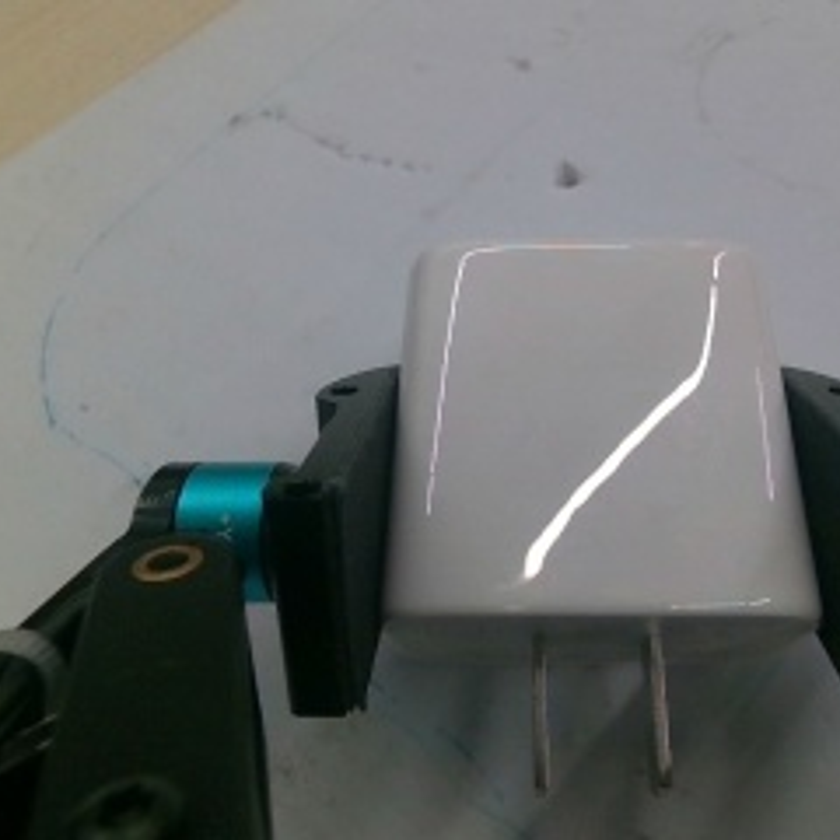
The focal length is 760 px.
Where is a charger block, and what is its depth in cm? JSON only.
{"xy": [596, 526], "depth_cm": 8.2}
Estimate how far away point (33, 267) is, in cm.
13.9
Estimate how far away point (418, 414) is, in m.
0.089
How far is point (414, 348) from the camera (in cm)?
9.3
